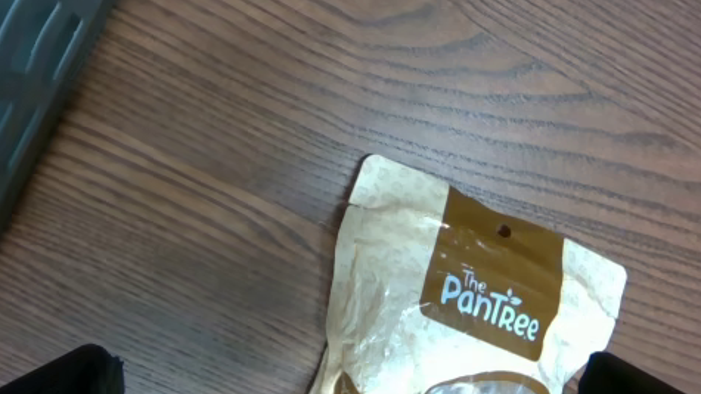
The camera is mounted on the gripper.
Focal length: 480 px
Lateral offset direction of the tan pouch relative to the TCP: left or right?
Right.
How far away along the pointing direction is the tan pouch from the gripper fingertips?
104 mm.
